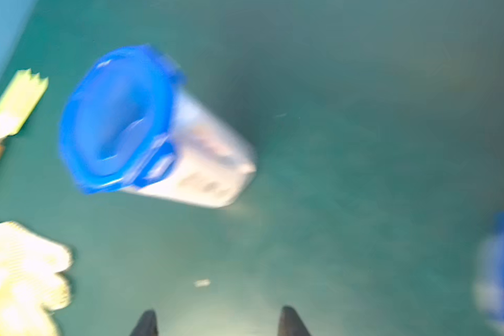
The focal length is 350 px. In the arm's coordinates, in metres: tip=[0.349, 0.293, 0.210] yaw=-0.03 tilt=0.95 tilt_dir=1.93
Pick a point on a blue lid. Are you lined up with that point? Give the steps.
Blue lid: pixel (117, 112)
Spot straight below the gripper: (341, 306)
Gap right in the picture ≈ -0.101 m
Gap up in the picture ≈ 0.109 m
Picture right, in the arm's axes = (cos(yaw), sin(yaw)) = (cos(-0.03), sin(-0.03)) = (1.000, -0.030)
Picture up, in the arm's axes = (-sin(yaw), cos(yaw)) = (0.030, 1.000)
Move = gap right * picture right + gap up * picture up = -0.101 * (1.000, -0.030) + 0.109 * (0.030, 1.000) = (-0.098, 0.112) m
Goal = tip + move = (0.349, 0.293) + (-0.098, 0.112) = (0.251, 0.405) m
Length of the move = sqrt((-0.098)^2 + 0.112^2) = 0.149 m
Lined up (within 0.02 m)? 0.149 >= 0.02, so no
